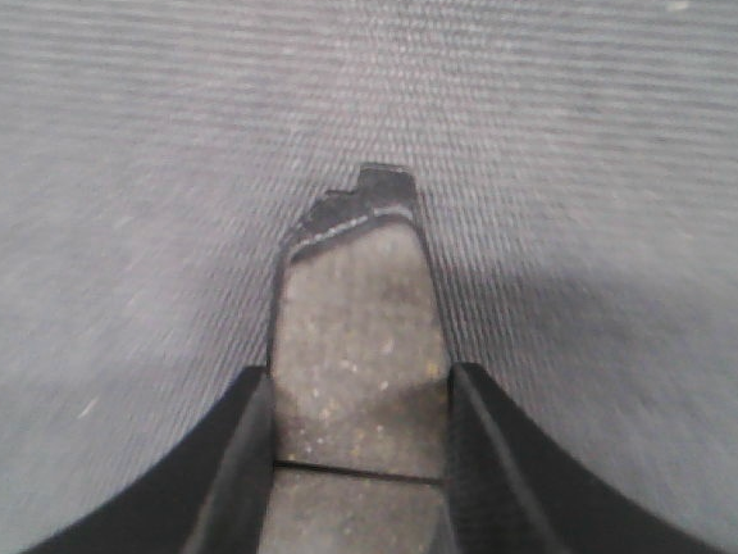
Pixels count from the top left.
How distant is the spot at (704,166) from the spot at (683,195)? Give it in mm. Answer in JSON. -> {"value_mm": 7}
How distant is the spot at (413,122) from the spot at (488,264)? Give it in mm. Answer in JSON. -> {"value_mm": 33}
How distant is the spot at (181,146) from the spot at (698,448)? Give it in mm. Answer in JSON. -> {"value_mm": 127}
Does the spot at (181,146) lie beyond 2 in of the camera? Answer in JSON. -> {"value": true}
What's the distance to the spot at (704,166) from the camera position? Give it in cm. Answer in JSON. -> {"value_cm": 12.7}
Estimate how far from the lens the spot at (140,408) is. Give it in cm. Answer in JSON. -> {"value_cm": 14.4}
